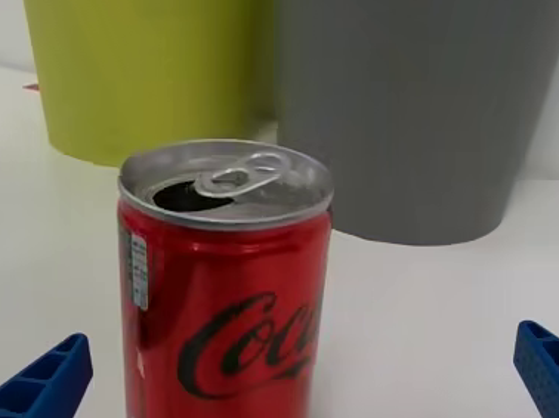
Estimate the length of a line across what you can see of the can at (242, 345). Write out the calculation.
Real size ~ 4.8 cm
Edge pixels: (123, 345), (315, 345)
Size in pixels = 315 - 123 = 192 px
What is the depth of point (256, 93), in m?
0.48
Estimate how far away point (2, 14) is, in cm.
61.4
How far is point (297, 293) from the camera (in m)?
0.13
